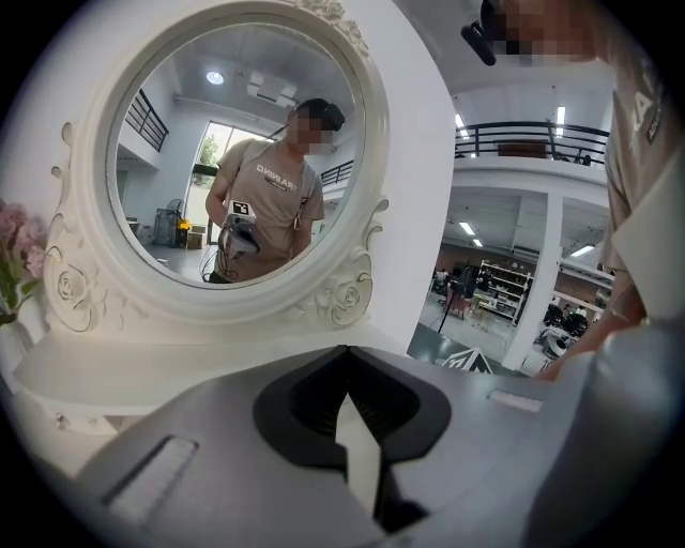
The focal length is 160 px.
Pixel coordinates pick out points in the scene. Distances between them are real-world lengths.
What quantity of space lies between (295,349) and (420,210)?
1.788 feet

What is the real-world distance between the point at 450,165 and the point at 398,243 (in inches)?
24.58

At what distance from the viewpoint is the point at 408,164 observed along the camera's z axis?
391 millimetres

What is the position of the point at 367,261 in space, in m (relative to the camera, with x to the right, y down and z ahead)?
(0.054, -0.021, 0.360)

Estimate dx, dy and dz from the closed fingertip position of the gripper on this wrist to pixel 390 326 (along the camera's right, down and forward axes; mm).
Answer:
(162, 153, 454)

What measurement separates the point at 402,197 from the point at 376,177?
147mm

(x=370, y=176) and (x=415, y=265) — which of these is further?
(x=415, y=265)

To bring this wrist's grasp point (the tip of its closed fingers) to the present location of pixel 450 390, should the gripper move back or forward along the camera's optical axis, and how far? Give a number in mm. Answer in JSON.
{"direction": "back", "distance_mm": 65}

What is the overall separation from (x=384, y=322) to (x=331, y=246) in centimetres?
35.8

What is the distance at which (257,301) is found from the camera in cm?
23.2

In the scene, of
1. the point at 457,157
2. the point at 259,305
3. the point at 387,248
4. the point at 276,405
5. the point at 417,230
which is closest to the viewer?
the point at 276,405

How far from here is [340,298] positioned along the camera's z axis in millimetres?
332

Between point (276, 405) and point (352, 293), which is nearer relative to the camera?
point (276, 405)

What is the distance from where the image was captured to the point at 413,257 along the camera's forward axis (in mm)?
551

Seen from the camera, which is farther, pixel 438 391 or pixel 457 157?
pixel 457 157

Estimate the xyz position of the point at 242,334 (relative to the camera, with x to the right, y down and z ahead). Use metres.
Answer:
(-0.175, 0.110, 0.242)

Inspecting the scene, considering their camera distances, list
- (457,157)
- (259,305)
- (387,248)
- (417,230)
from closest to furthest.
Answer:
(259,305), (387,248), (417,230), (457,157)

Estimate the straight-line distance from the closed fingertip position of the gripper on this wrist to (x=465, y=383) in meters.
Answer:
0.07

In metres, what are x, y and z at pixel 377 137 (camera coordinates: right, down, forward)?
(0.069, -0.276, 0.274)

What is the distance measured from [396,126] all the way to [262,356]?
1.925 ft

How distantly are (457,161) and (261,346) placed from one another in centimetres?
328.5

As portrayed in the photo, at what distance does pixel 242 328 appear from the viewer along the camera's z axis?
23.9 centimetres

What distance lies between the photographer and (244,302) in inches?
8.70

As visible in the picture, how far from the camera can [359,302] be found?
0.38 m

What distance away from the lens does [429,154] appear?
47.0cm

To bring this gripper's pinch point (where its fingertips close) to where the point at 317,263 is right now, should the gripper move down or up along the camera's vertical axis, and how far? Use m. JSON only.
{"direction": "up", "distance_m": 0.066}

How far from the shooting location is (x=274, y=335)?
0.920 ft
